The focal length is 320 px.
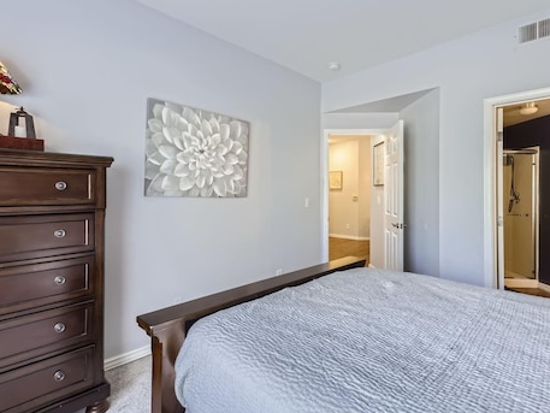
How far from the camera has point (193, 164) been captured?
8.76ft

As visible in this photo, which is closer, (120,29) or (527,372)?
(527,372)

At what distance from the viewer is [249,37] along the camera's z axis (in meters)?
2.83

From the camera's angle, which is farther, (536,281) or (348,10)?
(536,281)

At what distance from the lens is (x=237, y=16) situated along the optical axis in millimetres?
2477

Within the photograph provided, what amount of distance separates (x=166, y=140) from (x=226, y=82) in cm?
85

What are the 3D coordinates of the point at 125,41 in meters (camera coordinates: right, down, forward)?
(-1.08, -1.19, 2.27)

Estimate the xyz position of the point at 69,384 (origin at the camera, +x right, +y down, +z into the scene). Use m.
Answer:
(-1.04, 0.89, 1.67)

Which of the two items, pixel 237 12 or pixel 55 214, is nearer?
pixel 55 214

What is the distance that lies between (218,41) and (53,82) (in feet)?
4.64

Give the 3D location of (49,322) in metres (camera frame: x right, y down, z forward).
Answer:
(-1.09, 0.55, 1.58)

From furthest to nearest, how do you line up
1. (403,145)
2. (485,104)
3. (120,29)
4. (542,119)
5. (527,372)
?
(542,119), (403,145), (485,104), (120,29), (527,372)

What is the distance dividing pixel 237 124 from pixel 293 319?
214cm

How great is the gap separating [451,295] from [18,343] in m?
2.06

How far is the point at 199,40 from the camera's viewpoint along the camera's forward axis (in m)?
2.69

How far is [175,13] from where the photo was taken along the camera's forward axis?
2454mm

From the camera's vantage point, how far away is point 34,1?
1.88 m

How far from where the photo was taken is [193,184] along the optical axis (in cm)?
269

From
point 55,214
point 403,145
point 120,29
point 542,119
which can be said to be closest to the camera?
point 55,214

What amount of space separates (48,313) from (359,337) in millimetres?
1453

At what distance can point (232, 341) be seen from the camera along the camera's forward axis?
1088 mm

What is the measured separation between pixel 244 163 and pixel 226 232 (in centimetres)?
68

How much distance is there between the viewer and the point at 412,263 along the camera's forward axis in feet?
12.2
